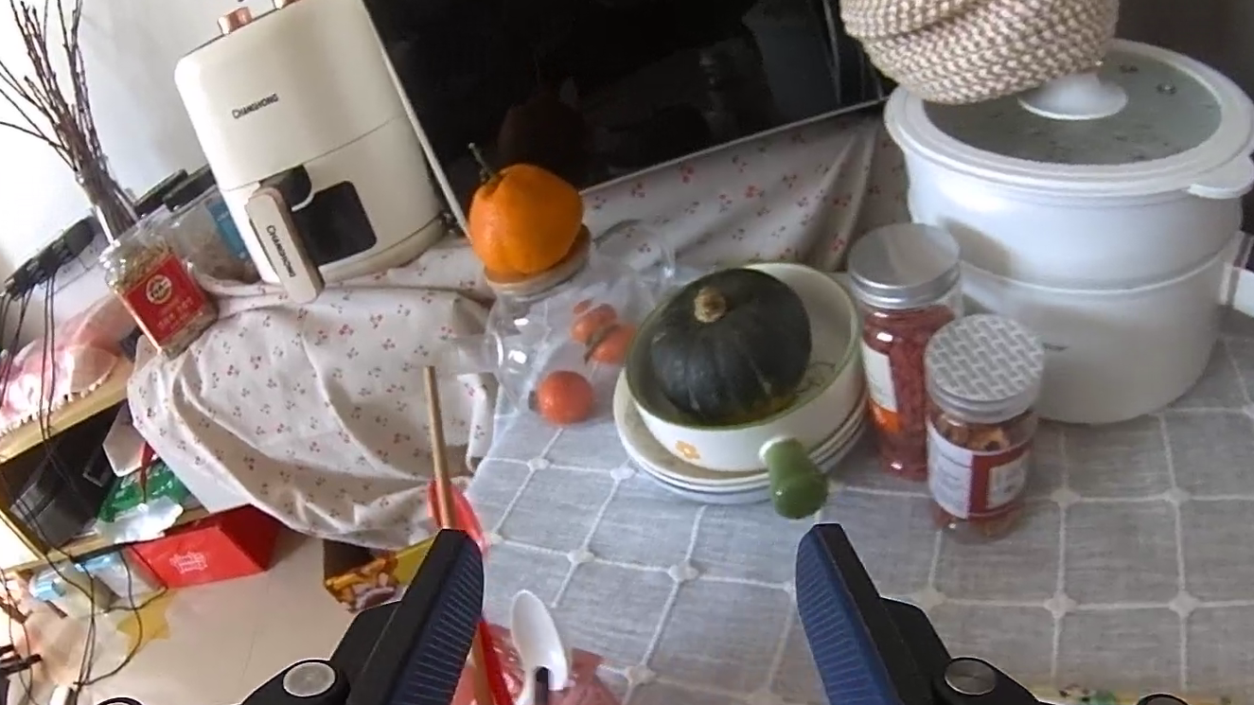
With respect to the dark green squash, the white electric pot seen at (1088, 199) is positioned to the right in the frame.
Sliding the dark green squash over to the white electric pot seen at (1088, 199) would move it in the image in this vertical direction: up.
